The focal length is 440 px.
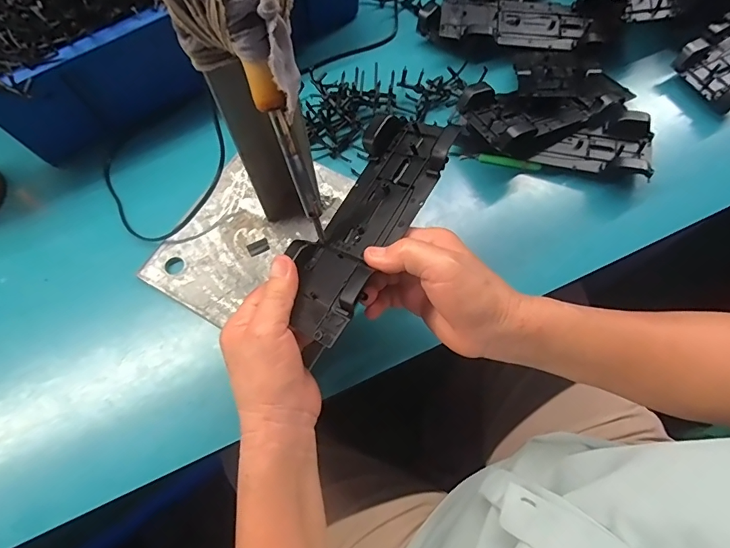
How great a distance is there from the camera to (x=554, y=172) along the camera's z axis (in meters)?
0.452

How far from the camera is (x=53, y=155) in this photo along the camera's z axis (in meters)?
0.474

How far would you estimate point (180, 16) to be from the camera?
24.0 centimetres

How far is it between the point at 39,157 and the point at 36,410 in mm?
269

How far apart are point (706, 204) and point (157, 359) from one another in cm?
55.4

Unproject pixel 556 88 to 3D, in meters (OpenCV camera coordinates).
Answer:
(0.196, -0.190, 0.449)

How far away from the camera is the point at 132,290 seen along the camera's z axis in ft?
1.378

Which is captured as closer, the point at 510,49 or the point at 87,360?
the point at 87,360

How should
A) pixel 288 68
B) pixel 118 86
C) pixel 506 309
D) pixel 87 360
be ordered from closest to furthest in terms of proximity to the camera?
1. pixel 288 68
2. pixel 506 309
3. pixel 87 360
4. pixel 118 86

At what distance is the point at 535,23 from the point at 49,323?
0.599m

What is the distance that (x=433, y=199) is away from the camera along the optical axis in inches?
17.72

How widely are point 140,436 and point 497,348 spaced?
0.978ft

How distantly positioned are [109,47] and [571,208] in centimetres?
47.3

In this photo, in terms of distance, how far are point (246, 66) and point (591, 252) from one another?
354 millimetres

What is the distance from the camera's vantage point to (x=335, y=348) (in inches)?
14.44

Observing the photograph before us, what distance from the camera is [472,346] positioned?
308mm

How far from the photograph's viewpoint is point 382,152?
360mm

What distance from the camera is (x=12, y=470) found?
35.4cm

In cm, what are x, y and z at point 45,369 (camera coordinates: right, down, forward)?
(-28.6, 8.5, 39.2)

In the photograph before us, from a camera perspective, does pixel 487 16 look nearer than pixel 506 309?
No

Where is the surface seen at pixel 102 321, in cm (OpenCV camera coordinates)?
(-24.4, 4.4, 40.9)

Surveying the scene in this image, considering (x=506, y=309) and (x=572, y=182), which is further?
(x=572, y=182)

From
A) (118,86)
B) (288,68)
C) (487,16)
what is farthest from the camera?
(487,16)
